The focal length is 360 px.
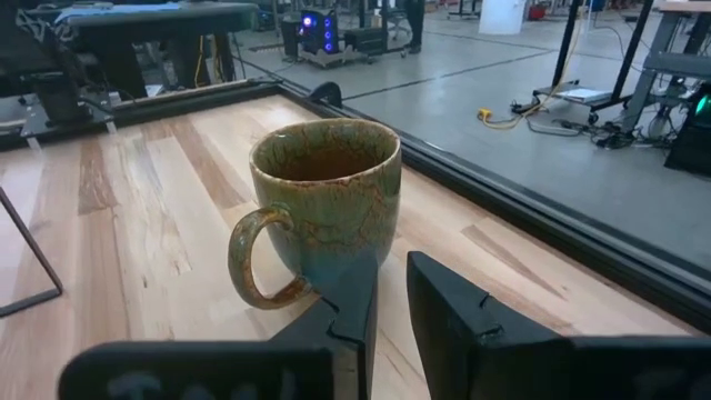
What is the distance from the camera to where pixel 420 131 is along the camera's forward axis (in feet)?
9.72

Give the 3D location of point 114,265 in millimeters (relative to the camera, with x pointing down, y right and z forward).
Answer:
(56, -217, 321)

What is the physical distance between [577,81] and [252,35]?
16.205ft

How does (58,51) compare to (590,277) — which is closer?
(590,277)

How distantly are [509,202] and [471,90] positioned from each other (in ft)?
12.38

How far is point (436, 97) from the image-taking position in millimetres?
3673

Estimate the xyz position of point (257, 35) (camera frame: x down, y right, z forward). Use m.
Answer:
(-2.825, -1.671, 6.032)

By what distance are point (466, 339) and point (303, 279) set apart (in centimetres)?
19.8

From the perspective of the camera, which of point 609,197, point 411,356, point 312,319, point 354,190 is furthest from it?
point 609,197

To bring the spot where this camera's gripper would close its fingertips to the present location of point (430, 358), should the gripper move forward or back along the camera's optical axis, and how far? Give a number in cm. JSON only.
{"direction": "back", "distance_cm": 2.6}

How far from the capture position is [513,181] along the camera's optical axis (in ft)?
7.25

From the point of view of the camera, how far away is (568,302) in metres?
0.26

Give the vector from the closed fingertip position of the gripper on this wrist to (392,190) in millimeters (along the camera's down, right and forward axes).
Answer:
(-26, 13, 122)

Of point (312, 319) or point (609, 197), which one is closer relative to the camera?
point (312, 319)

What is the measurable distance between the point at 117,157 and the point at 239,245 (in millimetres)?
441

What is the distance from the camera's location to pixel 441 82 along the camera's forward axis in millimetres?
4062

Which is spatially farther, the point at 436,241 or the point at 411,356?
the point at 436,241

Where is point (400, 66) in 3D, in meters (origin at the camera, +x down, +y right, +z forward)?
(-1.812, 0.583, 4.766)

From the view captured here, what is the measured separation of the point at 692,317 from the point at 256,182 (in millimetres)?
305

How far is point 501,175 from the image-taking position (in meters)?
2.29

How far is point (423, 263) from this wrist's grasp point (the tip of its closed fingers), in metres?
0.02

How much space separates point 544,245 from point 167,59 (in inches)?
47.12

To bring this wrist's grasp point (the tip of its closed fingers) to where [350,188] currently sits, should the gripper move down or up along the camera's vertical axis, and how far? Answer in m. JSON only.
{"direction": "up", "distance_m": 0.027}

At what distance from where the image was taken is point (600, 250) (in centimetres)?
28.8

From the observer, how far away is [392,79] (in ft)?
14.04

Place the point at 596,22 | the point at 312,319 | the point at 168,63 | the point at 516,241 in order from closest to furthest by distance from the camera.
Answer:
the point at 312,319, the point at 516,241, the point at 168,63, the point at 596,22

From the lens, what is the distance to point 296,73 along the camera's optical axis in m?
4.71
